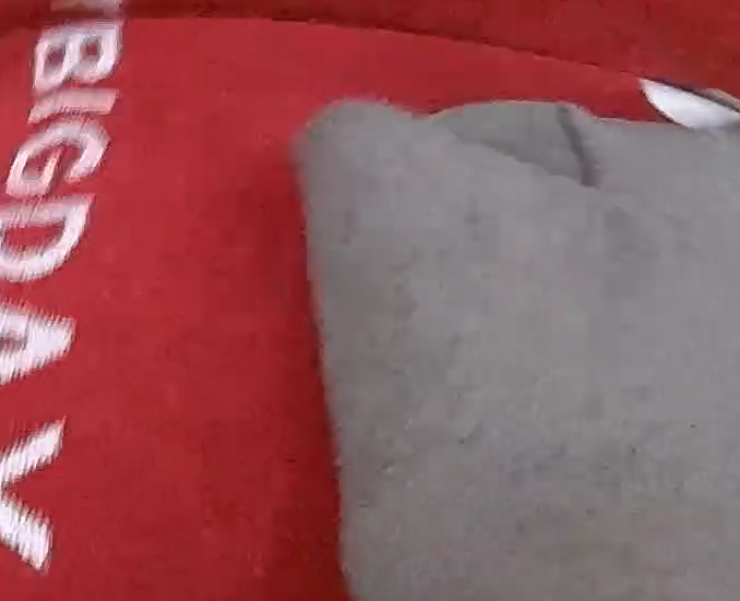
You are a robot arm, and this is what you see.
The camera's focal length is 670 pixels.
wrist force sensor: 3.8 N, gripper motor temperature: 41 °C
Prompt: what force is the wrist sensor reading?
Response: the wrist force sensor reads 3.8 N.

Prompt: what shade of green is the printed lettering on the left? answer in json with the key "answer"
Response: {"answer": "the lettering isn't green, it's white"}

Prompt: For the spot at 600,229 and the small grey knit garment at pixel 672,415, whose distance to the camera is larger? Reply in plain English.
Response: That would be the spot at 600,229.

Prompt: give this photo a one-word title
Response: fabric

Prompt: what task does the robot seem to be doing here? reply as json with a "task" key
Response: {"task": "handling or folding fabric items"}

